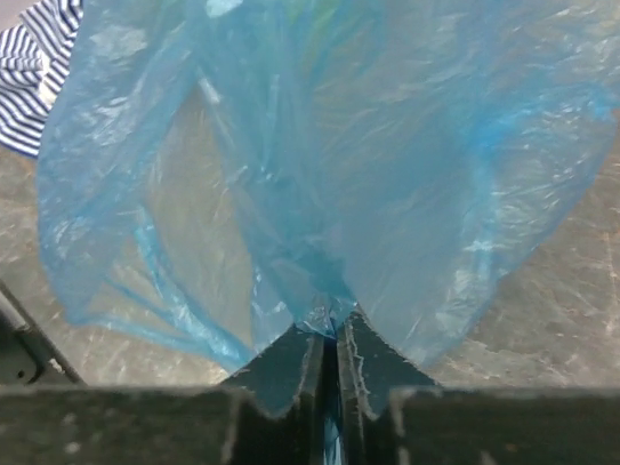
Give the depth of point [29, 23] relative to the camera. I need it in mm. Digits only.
470
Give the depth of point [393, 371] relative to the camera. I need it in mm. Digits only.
83
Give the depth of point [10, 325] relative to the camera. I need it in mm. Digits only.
460
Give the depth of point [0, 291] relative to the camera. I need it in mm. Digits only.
477
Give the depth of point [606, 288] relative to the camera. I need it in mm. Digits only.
389
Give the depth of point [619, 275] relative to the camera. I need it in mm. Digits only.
390
